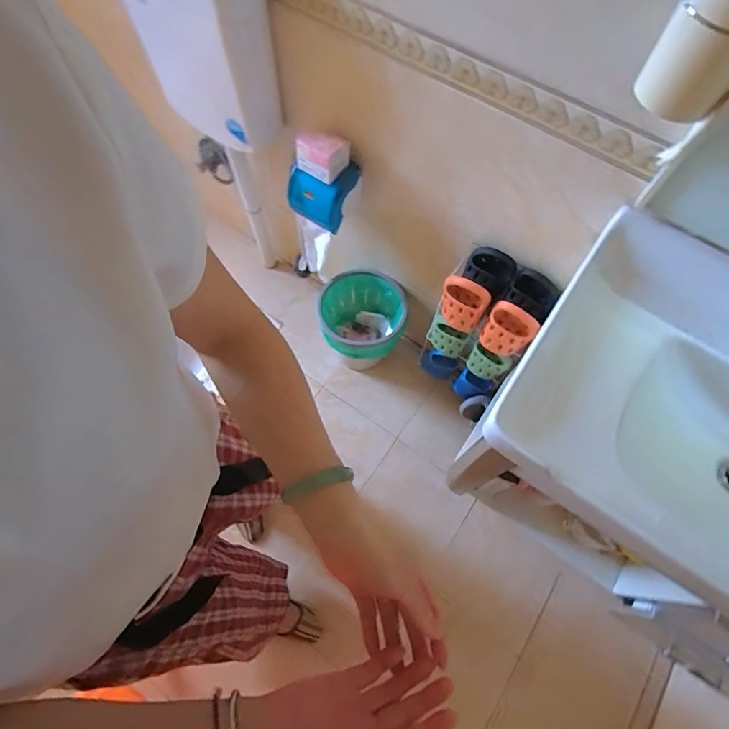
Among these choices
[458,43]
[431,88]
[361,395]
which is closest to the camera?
[458,43]

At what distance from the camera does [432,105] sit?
2.666ft

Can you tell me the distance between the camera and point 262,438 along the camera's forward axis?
1.265 ft

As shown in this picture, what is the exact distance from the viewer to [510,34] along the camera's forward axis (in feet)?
2.121

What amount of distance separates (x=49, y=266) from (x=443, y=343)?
1.042 m

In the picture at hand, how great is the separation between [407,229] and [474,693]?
120.8cm

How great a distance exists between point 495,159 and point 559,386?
43.7 centimetres

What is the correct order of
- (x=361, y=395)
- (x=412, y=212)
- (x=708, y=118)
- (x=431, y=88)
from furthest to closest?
(x=361, y=395) → (x=412, y=212) → (x=431, y=88) → (x=708, y=118)

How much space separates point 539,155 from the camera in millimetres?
766

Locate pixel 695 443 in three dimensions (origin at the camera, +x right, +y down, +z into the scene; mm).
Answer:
(544, 129, 723)

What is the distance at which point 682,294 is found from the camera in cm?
74.4

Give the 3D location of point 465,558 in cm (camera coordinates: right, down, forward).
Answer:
(30.5, 58.5, 132.8)

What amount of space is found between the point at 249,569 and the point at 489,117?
0.986 metres

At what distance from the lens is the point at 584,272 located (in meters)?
0.764

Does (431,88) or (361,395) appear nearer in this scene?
(431,88)

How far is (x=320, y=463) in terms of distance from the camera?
1.252 feet

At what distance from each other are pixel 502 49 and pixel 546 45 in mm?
68

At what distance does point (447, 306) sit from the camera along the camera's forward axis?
1.012 metres

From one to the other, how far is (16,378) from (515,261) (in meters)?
0.927

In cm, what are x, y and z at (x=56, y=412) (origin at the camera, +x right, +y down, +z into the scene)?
(-14.1, 2.2, 20.1)

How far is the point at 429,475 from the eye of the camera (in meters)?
1.341

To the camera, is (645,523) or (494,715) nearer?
(645,523)

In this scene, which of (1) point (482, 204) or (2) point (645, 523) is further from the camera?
(1) point (482, 204)
